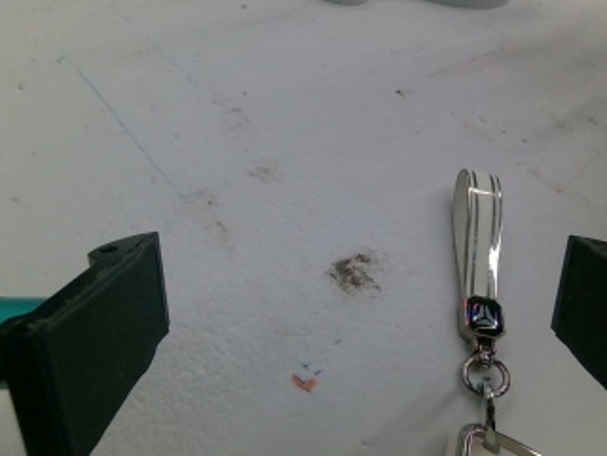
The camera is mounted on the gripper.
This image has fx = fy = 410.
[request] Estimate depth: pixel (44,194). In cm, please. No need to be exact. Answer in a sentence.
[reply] The depth of pixel (44,194) is 19 cm.
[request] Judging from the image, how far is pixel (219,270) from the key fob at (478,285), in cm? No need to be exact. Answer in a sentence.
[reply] The real-world distance between pixel (219,270) and the key fob at (478,285) is approximately 11 cm.
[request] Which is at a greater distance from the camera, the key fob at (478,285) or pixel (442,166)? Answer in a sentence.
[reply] Comparing the key fob at (478,285) with pixel (442,166), the object at greater depth is pixel (442,166).
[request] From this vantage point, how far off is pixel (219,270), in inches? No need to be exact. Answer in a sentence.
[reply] The distance from the camera to pixel (219,270) is 7 in.
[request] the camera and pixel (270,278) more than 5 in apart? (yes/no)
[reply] Yes.
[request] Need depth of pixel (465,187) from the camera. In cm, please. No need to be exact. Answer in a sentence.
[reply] The range from the camera to pixel (465,187) is 21 cm.
